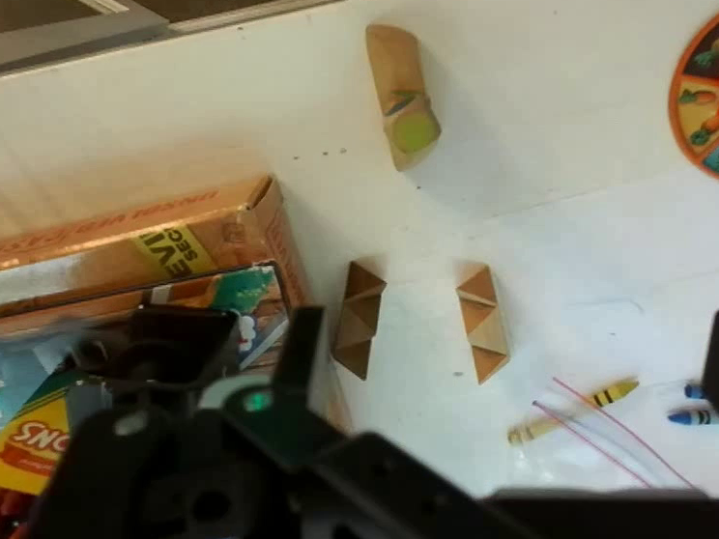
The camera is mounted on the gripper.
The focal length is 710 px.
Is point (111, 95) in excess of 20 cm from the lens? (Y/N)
Y
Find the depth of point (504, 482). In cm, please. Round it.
Around 45 cm
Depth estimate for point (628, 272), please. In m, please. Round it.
Around 0.39 m
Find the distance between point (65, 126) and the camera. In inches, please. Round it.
Around 15 in
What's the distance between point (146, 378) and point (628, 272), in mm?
Around 259 mm
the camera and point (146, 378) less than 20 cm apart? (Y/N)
N
